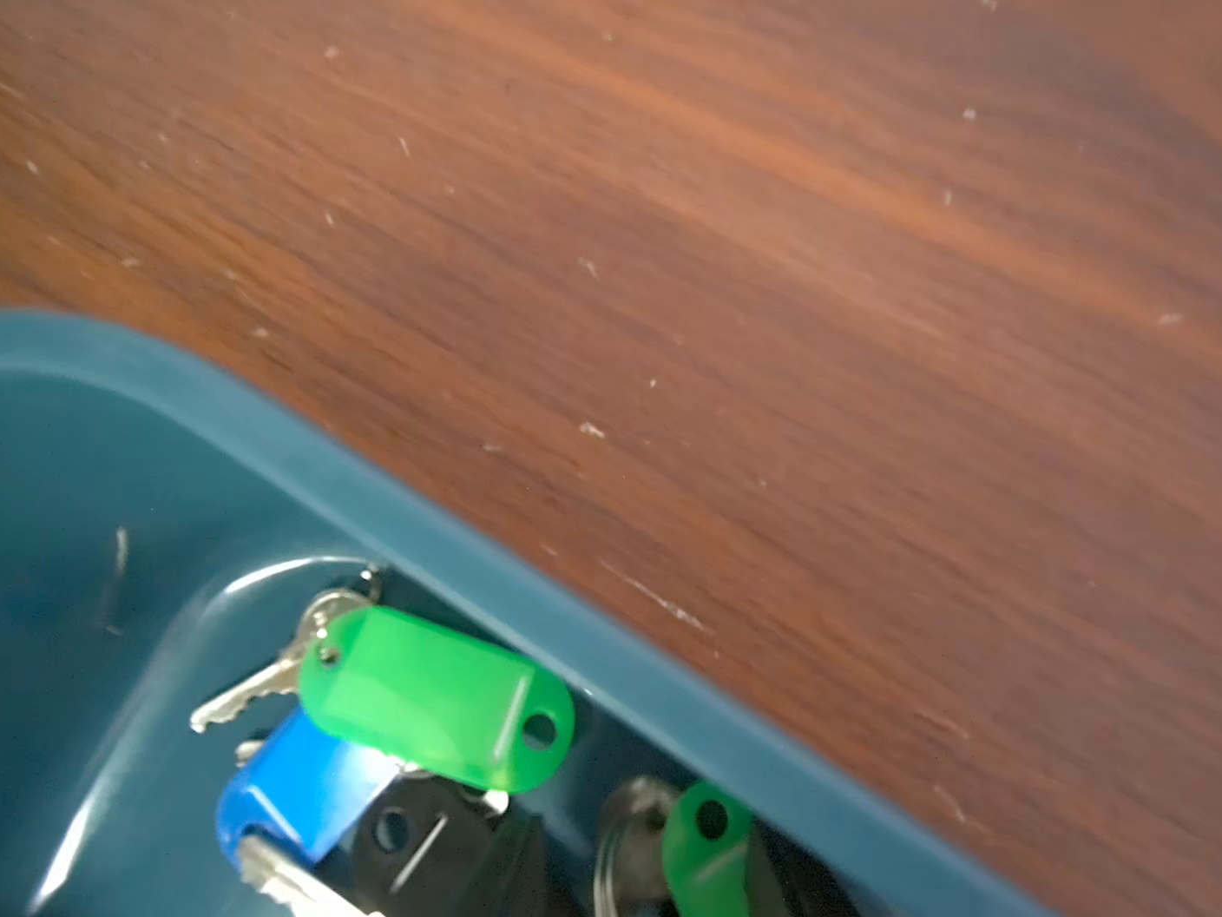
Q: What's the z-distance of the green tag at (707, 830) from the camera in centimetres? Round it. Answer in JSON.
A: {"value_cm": 10}
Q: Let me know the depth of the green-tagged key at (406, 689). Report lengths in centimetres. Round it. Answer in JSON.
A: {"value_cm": 11}
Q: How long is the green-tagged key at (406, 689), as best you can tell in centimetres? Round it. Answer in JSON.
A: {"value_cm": 5}
